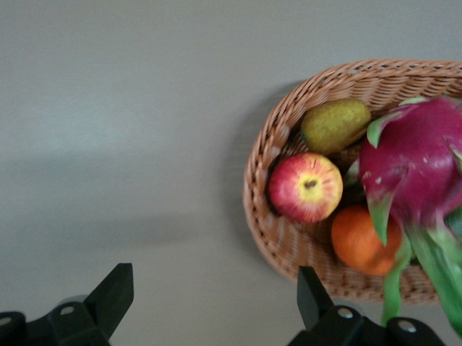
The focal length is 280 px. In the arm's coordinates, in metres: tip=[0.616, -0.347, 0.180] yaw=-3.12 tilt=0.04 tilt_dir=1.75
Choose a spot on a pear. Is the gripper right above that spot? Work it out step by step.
Pear: at (335, 124)
Spot straight below the gripper: (224, 208)
Error right in the image: about 0.108 m
Error up in the image: about 0.096 m
Image right, in the arm's axes = (cos(yaw), sin(yaw)) = (cos(-3.12), sin(-3.12)) = (-1.000, -0.022)
Image up, in the arm's axes = (-sin(yaw), cos(yaw)) = (0.022, -1.000)
Move = error right * image right + error up * image up = 0.108 * (-1.000, -0.022) + 0.096 * (0.022, -1.000) = (-0.106, -0.098) m
New position = tip + move = (0.616, -0.347) + (-0.106, -0.098) = (0.510, -0.445) m
Distance to move = sqrt((-0.106)^2 + (-0.098)^2) = 0.144 m
Lined up (within 0.02 m)? 0.144 >= 0.02, so no
